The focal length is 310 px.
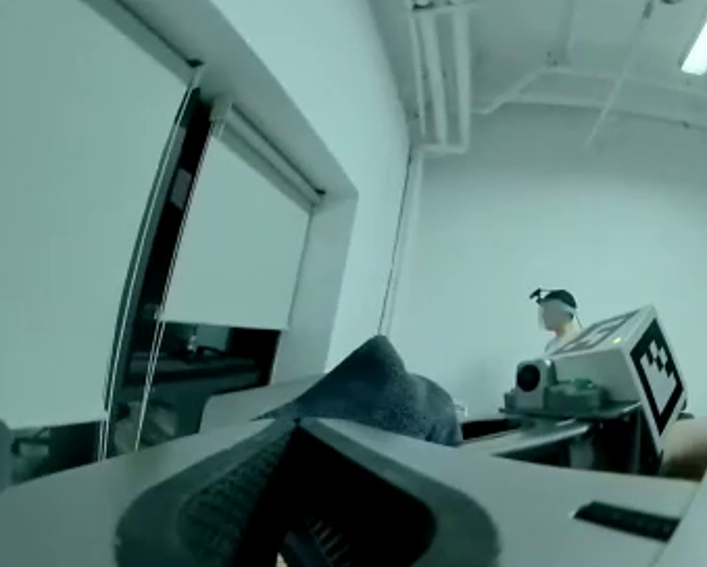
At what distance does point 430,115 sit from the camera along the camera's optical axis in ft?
7.253

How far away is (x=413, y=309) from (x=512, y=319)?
744 millimetres

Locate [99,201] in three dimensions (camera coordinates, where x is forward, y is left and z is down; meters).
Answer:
(0.455, 0.467, -0.153)

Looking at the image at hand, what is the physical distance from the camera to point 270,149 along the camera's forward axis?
0.983m

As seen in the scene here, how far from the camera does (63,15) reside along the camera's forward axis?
11.39 inches

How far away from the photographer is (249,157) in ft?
3.044

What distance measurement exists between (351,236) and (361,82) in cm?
69.9

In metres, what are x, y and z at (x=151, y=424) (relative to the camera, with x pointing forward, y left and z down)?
(0.752, 0.567, 0.421)

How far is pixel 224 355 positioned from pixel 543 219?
8.124 ft

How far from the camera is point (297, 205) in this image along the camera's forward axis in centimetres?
127.1

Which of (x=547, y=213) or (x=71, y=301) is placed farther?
(x=547, y=213)

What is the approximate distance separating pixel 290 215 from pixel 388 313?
1303 millimetres

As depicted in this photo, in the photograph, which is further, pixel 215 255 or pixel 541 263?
pixel 541 263

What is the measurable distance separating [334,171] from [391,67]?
1.118 metres

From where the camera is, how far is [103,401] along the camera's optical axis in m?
0.510

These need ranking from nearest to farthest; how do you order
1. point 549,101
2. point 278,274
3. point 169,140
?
point 169,140, point 278,274, point 549,101

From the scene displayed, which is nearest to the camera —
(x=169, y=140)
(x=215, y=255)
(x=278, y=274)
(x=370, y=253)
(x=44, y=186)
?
(x=44, y=186)

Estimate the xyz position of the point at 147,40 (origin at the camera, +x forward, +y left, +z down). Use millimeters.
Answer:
(462, 412, -516)

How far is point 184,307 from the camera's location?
76.2 cm

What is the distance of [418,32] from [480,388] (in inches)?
92.45

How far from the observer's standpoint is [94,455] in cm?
51.7

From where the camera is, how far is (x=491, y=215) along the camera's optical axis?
8.079 ft

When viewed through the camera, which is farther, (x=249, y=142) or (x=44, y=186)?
(x=249, y=142)
